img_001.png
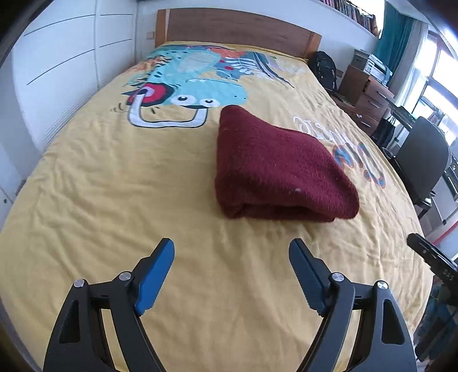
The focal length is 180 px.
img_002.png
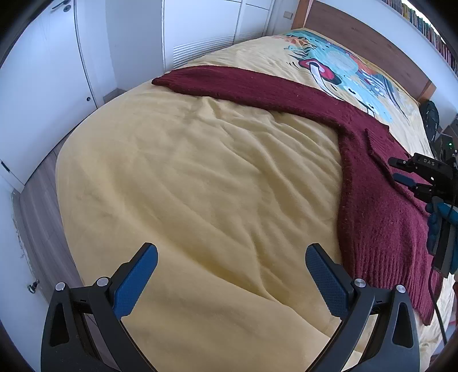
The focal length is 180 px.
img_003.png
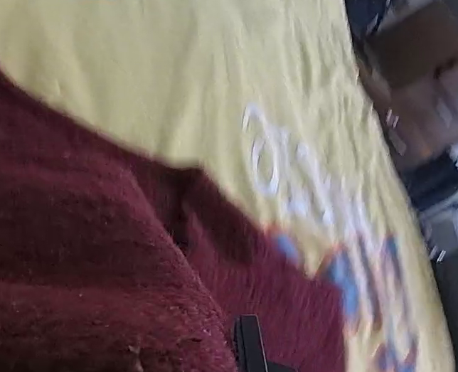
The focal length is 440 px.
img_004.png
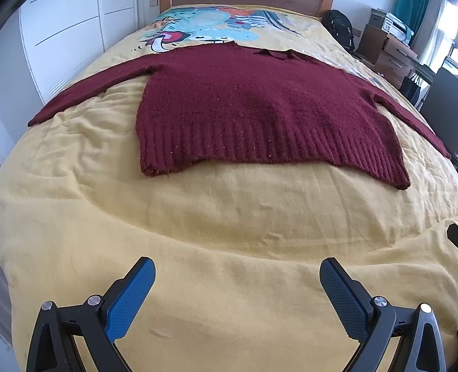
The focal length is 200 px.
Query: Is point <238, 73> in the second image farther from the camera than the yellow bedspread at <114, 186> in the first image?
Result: yes
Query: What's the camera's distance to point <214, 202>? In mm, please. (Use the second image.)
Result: approximately 201 mm
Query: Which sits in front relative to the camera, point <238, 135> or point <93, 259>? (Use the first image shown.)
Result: point <93, 259>
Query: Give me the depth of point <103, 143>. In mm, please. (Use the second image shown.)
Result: approximately 230 mm
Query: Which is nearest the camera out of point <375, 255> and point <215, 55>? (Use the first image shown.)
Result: point <375, 255>
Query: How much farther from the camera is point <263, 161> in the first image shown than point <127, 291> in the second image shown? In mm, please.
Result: 198 mm
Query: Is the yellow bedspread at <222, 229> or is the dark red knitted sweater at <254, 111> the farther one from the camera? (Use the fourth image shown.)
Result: the dark red knitted sweater
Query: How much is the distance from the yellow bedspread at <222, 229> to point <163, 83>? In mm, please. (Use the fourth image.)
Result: approximately 265 mm
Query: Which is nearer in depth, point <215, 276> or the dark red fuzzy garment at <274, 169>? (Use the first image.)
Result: point <215, 276>
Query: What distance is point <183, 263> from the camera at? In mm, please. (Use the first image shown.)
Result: approximately 223 mm
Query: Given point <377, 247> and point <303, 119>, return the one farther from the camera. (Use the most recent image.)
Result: point <303, 119>
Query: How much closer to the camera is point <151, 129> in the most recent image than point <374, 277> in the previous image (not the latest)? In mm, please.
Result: 397 mm
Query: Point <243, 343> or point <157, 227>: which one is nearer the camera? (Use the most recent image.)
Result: point <243, 343>
